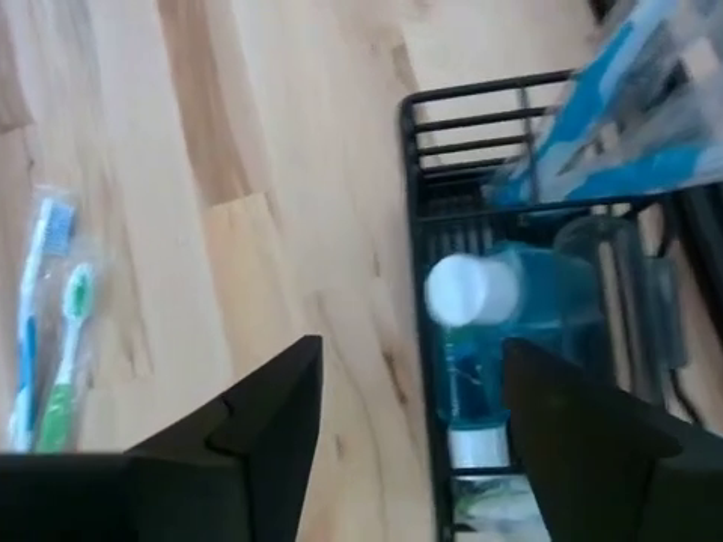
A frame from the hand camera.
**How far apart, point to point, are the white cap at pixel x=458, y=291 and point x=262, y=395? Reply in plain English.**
~9.1cm

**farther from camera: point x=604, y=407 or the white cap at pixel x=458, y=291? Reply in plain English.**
Farther: the white cap at pixel x=458, y=291

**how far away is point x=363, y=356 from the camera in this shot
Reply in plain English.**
Point x=363, y=356 sits about 24.3cm away.

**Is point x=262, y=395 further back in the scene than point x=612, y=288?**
No.

